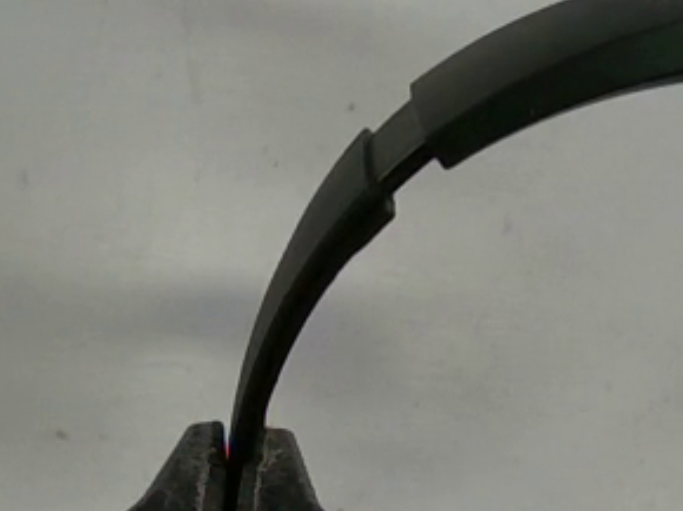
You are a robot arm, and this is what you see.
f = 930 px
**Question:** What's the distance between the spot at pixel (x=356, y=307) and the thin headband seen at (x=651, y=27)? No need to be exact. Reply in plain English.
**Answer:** The direct distance between the spot at pixel (x=356, y=307) and the thin headband seen at (x=651, y=27) works out to 0.22 m.

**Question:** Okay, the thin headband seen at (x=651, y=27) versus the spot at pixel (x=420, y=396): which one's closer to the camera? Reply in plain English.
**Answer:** For the thin headband seen at (x=651, y=27) versus the spot at pixel (x=420, y=396), closer to the camera is the thin headband seen at (x=651, y=27).

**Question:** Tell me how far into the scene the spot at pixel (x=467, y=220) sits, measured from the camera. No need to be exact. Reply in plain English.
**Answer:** In this image, the depth of the spot at pixel (x=467, y=220) is roughly 0.33 m.

